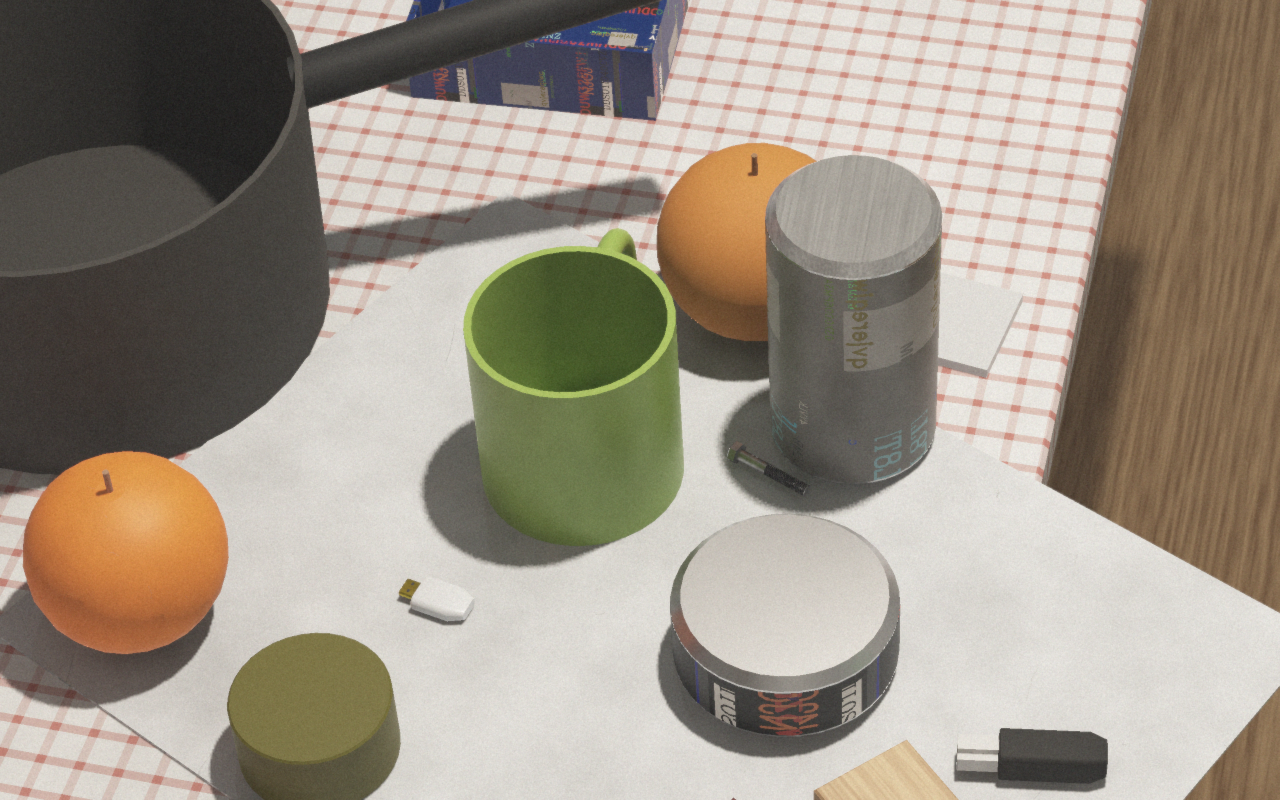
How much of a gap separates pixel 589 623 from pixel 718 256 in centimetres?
15.8

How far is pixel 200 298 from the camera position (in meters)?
1.232

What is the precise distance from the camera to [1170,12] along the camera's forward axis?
8.567 ft

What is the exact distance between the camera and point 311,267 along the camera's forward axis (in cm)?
129.8

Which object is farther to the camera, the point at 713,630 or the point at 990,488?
the point at 990,488

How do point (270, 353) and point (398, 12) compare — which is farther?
point (398, 12)

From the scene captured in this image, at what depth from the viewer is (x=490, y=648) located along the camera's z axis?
120.7cm

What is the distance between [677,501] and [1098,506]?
1047 millimetres

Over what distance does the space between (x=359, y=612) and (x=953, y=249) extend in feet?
1.002

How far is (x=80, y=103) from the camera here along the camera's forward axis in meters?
1.386

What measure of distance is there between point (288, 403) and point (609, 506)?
0.512 ft

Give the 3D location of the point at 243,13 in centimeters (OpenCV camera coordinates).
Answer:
(-16.4, -16.0, 131.5)

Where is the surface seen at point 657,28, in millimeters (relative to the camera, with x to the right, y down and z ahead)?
(8, -162, 1389)

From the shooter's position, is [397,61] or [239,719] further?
[397,61]

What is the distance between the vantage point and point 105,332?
1220mm

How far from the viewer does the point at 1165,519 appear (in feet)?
7.353

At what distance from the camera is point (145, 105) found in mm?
1387
